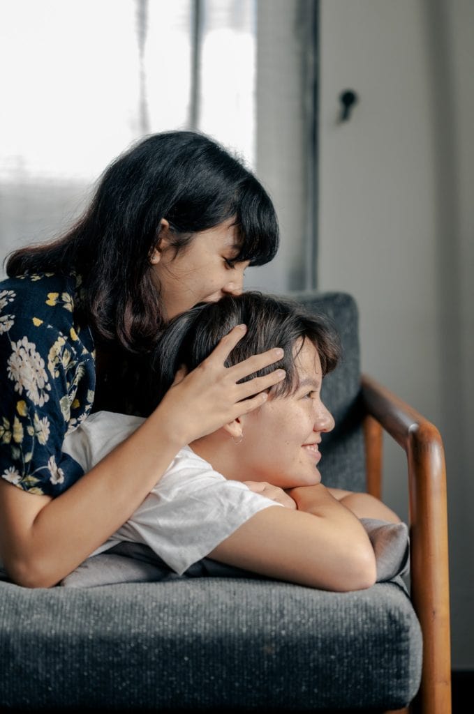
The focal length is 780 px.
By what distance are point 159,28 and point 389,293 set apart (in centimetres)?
80

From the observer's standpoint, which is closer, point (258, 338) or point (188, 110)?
point (258, 338)

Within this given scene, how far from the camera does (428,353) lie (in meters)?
1.83

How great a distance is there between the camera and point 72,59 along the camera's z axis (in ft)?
5.75

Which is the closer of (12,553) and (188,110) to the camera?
(12,553)

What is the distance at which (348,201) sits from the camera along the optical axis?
1.82 m

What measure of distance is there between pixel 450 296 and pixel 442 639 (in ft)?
3.36

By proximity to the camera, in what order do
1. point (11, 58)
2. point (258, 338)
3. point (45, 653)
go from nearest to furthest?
point (45, 653)
point (258, 338)
point (11, 58)

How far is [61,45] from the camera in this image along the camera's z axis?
1752mm

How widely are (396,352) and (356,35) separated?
74 centimetres

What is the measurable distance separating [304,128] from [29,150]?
0.63 metres

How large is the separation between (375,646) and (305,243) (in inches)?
43.4

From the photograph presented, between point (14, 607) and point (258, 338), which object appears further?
point (258, 338)

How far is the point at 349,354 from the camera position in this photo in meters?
1.52

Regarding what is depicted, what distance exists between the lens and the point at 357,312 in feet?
5.20

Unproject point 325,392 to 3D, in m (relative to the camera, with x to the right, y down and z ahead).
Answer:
(0.17, 0.07, 1.49)

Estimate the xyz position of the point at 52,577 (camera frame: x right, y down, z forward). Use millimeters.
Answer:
(-221, 263, 927)

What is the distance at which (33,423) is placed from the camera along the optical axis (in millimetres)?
953

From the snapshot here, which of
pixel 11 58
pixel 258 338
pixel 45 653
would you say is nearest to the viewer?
pixel 45 653

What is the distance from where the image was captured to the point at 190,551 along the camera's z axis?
918mm

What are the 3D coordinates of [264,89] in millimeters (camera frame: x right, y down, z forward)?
(63, -608, 1767)

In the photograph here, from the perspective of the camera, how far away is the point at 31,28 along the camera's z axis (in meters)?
1.75

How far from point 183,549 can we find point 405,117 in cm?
127
